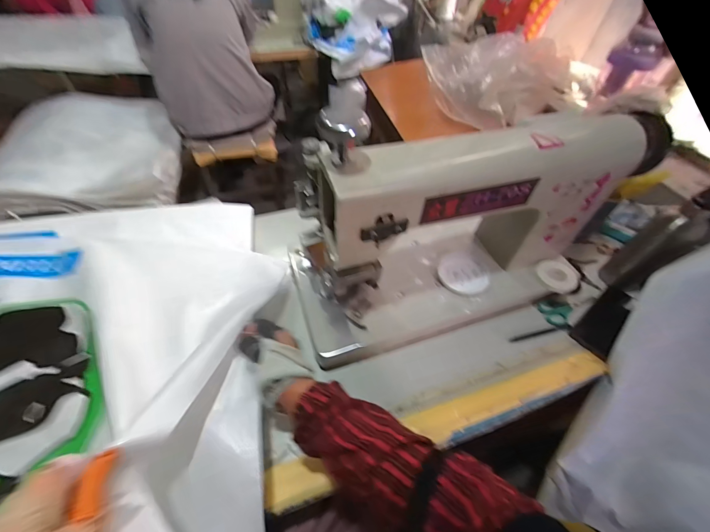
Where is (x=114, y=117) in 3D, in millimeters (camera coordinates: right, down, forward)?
(-991, -614, 1296)

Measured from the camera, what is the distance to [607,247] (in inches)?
28.69

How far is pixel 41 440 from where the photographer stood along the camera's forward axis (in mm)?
374

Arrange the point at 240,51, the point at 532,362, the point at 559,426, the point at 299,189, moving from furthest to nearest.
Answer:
the point at 240,51 > the point at 559,426 > the point at 532,362 > the point at 299,189

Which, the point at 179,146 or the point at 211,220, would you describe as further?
the point at 179,146

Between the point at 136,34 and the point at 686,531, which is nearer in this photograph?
the point at 686,531

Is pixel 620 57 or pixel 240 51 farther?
pixel 240 51

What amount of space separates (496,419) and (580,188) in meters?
0.360

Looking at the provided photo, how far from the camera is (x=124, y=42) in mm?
1427

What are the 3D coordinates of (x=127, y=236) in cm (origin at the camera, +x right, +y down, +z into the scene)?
(-43.9, -5.7, 60.4)

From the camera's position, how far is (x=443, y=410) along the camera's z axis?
1.535 feet

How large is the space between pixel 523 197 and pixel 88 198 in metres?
1.257

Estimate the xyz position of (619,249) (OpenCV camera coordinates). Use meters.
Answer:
(0.583, -0.035, 0.691)

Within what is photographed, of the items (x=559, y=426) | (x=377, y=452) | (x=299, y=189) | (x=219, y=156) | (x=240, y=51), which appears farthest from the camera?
(x=219, y=156)

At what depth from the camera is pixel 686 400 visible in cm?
56.4

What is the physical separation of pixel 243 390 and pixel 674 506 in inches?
26.52

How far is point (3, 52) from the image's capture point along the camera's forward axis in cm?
133.4

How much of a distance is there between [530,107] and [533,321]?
77.7 cm

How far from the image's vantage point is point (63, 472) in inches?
8.99

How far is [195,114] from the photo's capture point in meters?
1.197

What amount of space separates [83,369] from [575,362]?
0.748 m

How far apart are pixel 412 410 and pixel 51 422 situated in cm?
47.0

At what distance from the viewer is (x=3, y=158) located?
3.404 feet
